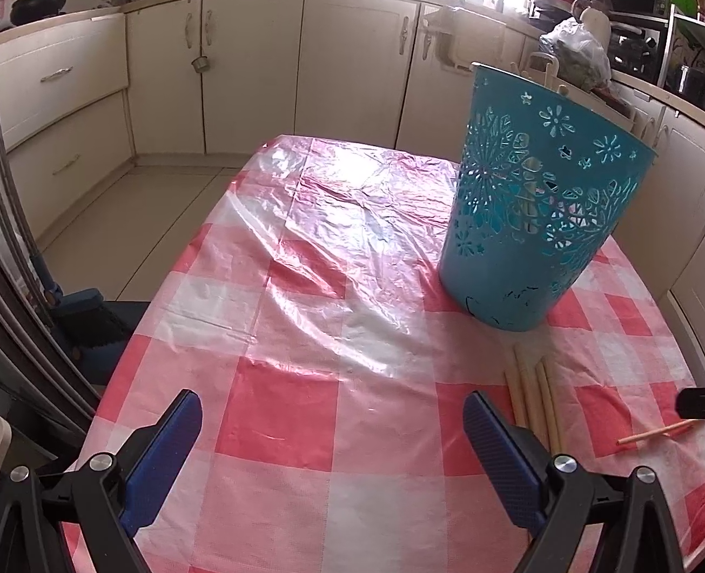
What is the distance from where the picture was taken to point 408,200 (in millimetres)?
332

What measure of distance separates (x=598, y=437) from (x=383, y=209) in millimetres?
265

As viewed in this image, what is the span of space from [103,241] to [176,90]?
0.634 m

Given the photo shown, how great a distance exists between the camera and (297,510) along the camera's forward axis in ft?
0.387

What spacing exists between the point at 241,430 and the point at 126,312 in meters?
0.714

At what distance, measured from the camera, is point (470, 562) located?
0.105 m

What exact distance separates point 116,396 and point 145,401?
0.018m

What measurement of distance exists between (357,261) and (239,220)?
0.102 m

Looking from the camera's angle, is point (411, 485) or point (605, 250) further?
point (605, 250)

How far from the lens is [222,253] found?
0.228 m

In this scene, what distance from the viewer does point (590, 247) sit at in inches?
6.39

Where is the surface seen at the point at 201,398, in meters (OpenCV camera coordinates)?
(-0.075, 0.056, 0.148)

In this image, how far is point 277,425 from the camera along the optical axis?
147 millimetres

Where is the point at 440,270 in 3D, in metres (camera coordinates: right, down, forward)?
(0.067, -0.012, 0.249)

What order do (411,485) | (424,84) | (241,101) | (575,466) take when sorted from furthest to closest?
(241,101), (424,84), (411,485), (575,466)

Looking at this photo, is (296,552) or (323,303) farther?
(323,303)

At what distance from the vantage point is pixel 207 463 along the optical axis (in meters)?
0.125

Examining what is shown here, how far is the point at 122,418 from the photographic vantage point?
0.419ft

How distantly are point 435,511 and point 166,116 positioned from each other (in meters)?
1.444

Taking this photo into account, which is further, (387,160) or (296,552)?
(387,160)

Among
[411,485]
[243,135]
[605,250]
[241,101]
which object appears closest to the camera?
[411,485]

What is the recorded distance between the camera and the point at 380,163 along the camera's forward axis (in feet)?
1.275

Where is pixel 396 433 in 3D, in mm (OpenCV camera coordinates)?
(23, 73, 154)
